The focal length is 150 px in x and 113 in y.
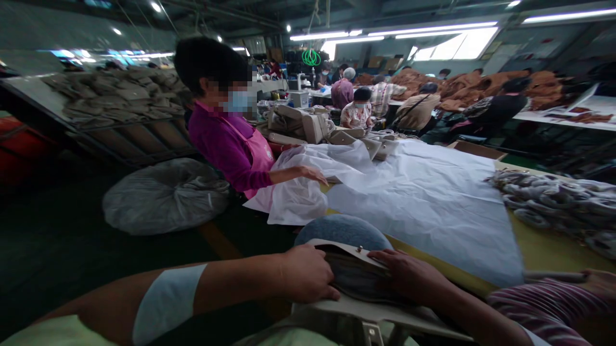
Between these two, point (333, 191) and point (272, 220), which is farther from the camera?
point (333, 191)

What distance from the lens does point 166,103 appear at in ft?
5.93

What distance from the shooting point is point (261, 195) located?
772mm

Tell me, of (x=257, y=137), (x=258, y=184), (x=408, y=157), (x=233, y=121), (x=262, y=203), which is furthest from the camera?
(x=408, y=157)

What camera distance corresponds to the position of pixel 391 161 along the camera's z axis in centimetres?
105.0

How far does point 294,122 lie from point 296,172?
68.4 cm

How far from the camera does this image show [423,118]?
6.789 ft

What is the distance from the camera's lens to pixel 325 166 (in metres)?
0.74

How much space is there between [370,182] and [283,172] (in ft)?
1.64

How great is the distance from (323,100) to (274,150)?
3535mm

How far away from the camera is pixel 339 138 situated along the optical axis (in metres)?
1.04

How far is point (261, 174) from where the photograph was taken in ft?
1.78

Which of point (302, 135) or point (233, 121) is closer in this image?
point (233, 121)

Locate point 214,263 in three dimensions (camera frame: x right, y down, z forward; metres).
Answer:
(-0.130, 0.166, 0.205)

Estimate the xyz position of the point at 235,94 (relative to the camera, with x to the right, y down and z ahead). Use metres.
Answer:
(-0.268, -0.374, 0.548)

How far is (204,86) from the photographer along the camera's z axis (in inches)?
18.59

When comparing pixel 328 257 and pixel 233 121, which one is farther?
pixel 233 121

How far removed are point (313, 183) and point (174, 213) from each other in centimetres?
154.0

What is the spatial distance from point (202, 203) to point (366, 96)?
2.21 meters

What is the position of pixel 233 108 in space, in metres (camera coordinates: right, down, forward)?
(-0.273, -0.303, 0.543)

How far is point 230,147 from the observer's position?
527 millimetres

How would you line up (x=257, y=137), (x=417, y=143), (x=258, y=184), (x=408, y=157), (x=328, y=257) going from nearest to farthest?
(x=328, y=257) < (x=258, y=184) < (x=257, y=137) < (x=408, y=157) < (x=417, y=143)

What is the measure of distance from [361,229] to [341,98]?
8.878ft
